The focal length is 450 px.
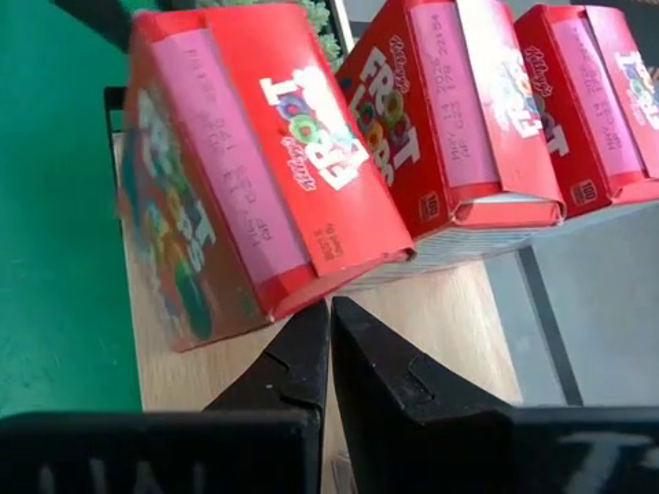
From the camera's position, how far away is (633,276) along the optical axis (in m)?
1.83

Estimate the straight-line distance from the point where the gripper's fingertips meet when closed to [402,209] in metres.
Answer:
0.04

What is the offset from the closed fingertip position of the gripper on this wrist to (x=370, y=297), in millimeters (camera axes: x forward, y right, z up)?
(126, 18, -8)

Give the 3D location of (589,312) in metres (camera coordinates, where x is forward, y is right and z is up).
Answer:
(1.683, 0.936, -0.236)

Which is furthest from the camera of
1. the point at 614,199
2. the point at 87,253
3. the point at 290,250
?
the point at 87,253

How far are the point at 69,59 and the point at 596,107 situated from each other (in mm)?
379

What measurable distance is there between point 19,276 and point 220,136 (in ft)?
0.94

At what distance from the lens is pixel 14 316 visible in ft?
0.95

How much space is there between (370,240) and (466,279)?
179 millimetres

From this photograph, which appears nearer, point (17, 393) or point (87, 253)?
point (17, 393)

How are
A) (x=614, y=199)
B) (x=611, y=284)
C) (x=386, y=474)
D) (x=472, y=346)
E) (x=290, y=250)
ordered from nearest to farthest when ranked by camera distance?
(x=386, y=474) → (x=290, y=250) → (x=614, y=199) → (x=472, y=346) → (x=611, y=284)

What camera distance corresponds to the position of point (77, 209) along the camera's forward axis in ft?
1.06

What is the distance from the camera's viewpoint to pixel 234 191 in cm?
9.1

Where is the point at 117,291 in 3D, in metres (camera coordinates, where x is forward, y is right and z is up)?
(0.320, -0.157, -0.033)

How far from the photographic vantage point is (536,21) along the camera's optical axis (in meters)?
0.15

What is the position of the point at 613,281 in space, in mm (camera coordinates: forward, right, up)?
(1774, 1072, -134)

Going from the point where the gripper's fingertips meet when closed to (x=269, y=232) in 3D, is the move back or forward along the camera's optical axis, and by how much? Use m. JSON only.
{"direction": "back", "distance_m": 0.020}

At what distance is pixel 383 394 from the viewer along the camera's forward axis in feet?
0.22

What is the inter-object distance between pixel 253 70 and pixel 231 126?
0.02 metres

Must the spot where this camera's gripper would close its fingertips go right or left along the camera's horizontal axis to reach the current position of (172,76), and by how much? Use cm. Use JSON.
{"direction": "left", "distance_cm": 3.6}

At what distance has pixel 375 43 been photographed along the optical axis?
0.467 ft

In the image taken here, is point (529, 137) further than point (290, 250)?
Yes

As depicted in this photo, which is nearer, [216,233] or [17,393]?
[216,233]

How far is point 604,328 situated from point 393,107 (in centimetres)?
186.4

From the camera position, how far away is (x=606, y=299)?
173.5cm

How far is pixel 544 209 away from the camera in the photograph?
125mm

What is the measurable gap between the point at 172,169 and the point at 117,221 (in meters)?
0.26
